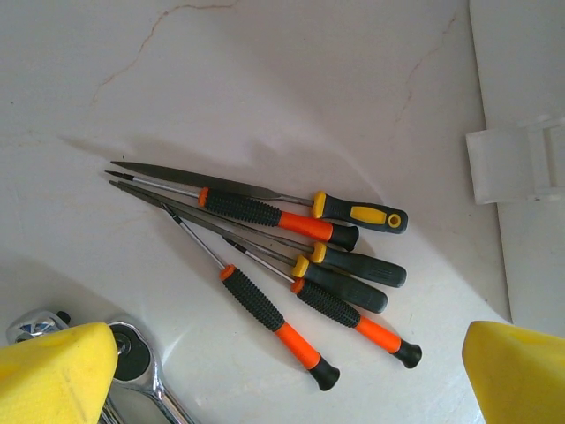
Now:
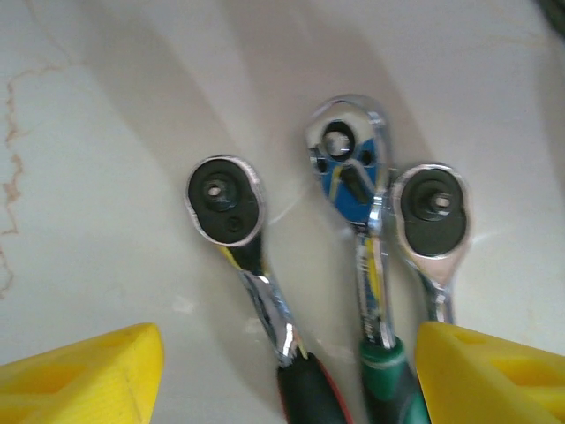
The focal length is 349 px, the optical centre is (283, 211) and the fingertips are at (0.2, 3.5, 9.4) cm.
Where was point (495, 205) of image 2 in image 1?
[177, 316]
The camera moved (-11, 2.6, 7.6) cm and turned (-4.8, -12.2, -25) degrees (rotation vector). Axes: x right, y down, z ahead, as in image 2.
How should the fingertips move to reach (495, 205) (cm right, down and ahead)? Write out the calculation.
Same point in image 1: (177, 316)
Lens distortion: small
Corrected for the turn = (177, 316) rotated by (4.8, 12.2, 25) degrees = (228, 246)
Parallax in x = 228 − 495 = -267 px
Pixels from centre = 228 − 283 = -55 px
Depth = (focal length × move right − pixels from centre × move ahead) ÷ parallax = (349 × (-11) − (-55) × 7.6) ÷ (-267) = (-3839 − (-418)) ÷ (-267) = -3421 ÷ (-267) = 12.8 cm
Right of the camera = (x − centre x) × depth ÷ focal length = (495 − 283) × 12.8 ÷ 349 = 7.8 cm
Down from the camera = (y − centre y) × depth ÷ focal length = (205 − 211) × 12.8 ÷ 349 = -0.2 cm
Offset = (right, down, depth) − fingertips = (7.8, -0.2, 12.8) − (0.2, 3.5, 9.4) = (7.6, -3.7, 3.4) cm
If I closed now, would that point be between the fingertips? no
